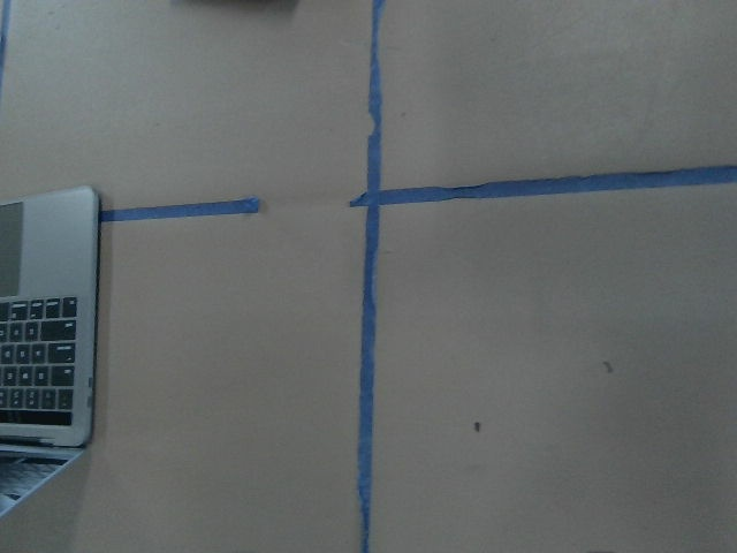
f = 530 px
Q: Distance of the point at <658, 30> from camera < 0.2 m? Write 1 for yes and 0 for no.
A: 0
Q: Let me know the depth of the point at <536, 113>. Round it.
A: Its depth is about 33 cm.
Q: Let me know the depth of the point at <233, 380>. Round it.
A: Roughly 38 cm.
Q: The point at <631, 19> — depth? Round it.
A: It's 32 cm away.
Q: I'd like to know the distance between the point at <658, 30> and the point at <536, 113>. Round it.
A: Approximately 8 cm.
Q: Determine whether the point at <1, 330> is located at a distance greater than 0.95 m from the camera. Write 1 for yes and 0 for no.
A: 0
